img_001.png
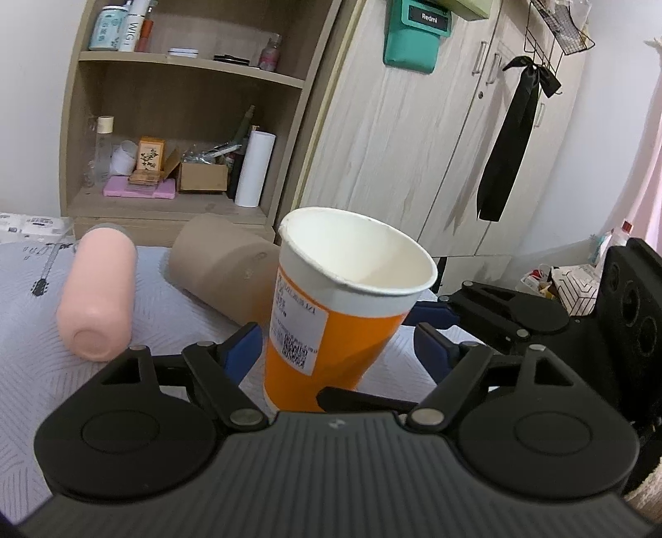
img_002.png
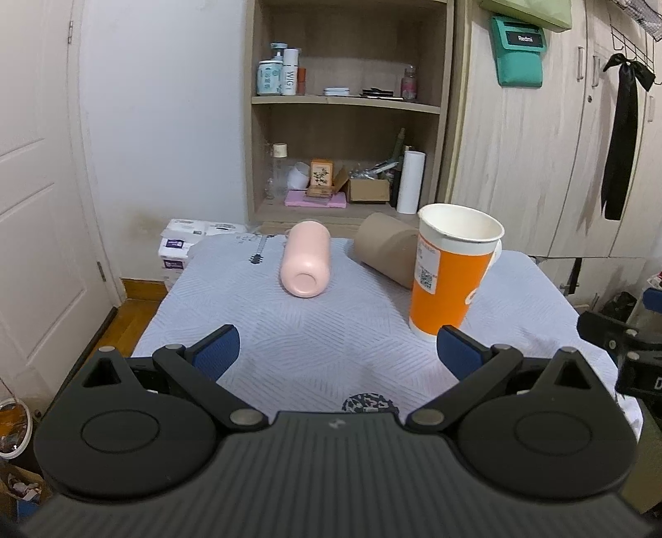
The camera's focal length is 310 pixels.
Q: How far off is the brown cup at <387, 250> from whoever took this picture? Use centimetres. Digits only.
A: 39.1
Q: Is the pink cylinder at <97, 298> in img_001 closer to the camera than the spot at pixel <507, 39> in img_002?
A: Yes
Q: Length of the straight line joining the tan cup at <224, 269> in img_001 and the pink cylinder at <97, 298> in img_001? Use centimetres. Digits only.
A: 10.2
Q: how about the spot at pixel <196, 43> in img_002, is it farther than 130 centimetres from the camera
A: No
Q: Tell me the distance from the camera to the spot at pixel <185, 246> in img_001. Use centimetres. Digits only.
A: 23.8
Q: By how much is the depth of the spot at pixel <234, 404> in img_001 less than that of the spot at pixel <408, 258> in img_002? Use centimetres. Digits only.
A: 30.7
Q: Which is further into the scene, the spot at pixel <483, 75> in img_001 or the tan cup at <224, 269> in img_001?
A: spot at pixel <483, 75> in img_001
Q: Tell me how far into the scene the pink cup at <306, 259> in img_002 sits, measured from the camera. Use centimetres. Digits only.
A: 35.6
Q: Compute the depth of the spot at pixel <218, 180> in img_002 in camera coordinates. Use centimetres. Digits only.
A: 110.7
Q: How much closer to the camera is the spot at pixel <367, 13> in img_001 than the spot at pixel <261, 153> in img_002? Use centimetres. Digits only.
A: 34.8
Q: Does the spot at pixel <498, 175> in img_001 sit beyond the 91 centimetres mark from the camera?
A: No
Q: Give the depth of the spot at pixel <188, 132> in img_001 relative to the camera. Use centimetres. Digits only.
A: 72.9
